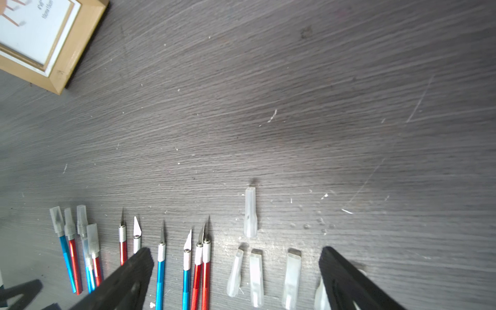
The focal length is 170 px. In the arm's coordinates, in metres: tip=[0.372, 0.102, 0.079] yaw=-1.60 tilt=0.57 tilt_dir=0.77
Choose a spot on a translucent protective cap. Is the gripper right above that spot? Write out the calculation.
Translucent protective cap: pixel (250, 206)
Going straight down, the gripper lands at: (272, 211)
Gap right in the picture ≈ -0.017 m
Gap up in the picture ≈ 0.005 m
Picture right, in the arm's axes = (cos(yaw), sin(yaw)) = (cos(-1.60), sin(-1.60)) = (-0.029, -1.000)
Picture up, in the arm's axes = (-sin(yaw), cos(yaw)) = (1.000, -0.029)
Move = gap right × picture right + gap up × picture up = -0.017 × (-0.029, -1.000) + 0.005 × (1.000, -0.029) = (0.005, 0.017) m
Target = tip + move = (0.372, 0.102) + (0.005, 0.017) = (0.377, 0.119) m
Length of the move = √(0.005² + 0.017²) = 0.018 m
Lined up (within 0.02 m)? 0.018 < 0.02, so yes
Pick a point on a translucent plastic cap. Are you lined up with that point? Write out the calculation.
Translucent plastic cap: pixel (55, 213)
Going straight down, the gripper lands at: (272, 211)
Gap right in the picture ≈ -0.379 m
Gap up in the picture ≈ -0.061 m
Picture right, in the arm's axes = (cos(yaw), sin(yaw)) = (cos(-1.60), sin(-1.60)) = (-0.029, -1.000)
Picture up, in the arm's axes = (-sin(yaw), cos(yaw)) = (1.000, -0.029)
Move = gap right × picture right + gap up × picture up = -0.379 × (-0.029, -1.000) + (-0.061) × (1.000, -0.029) = (-0.050, 0.381) m
Target = tip + move = (0.372, 0.102) + (-0.050, 0.381) = (0.322, 0.483) m
Length of the move = √((-0.050)² + 0.381²) = 0.384 m
Lined up (within 0.02 m)? 0.384 ≥ 0.02, so no
